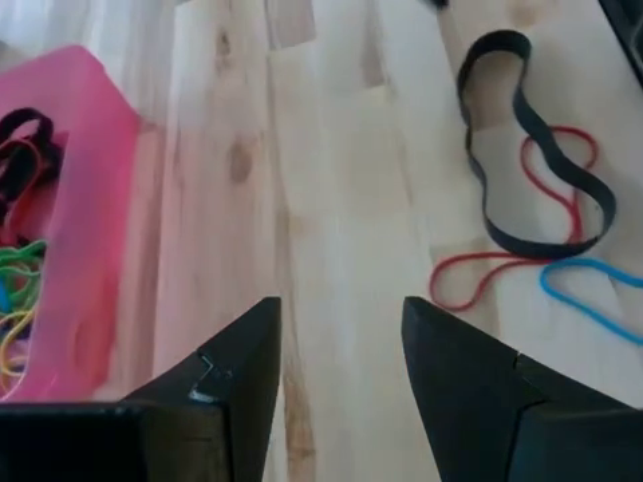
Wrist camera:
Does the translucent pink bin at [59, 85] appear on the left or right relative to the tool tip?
Left for the translucent pink bin at [59, 85].

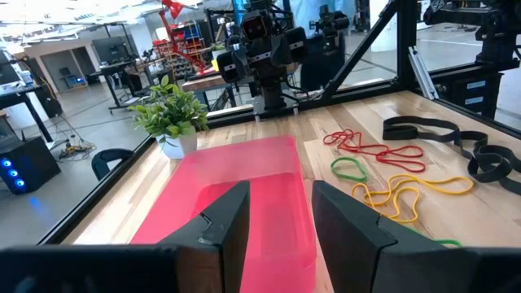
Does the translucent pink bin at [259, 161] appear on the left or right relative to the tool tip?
Left for the translucent pink bin at [259, 161].

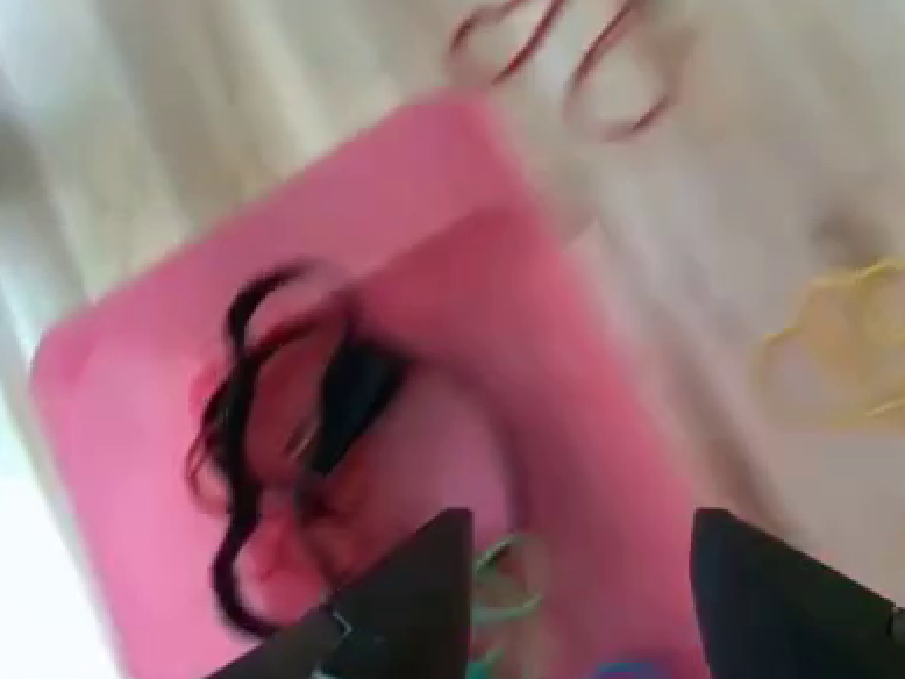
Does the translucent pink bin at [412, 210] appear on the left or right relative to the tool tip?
Left for the translucent pink bin at [412, 210].

